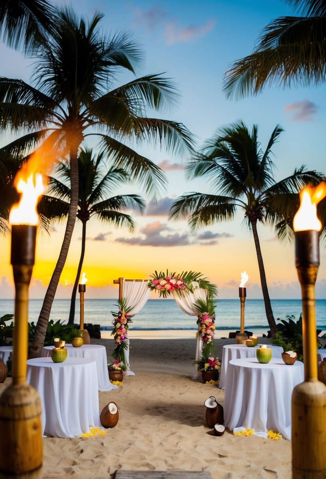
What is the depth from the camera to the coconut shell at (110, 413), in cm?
514.1
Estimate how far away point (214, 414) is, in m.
5.164
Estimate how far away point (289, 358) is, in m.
5.137
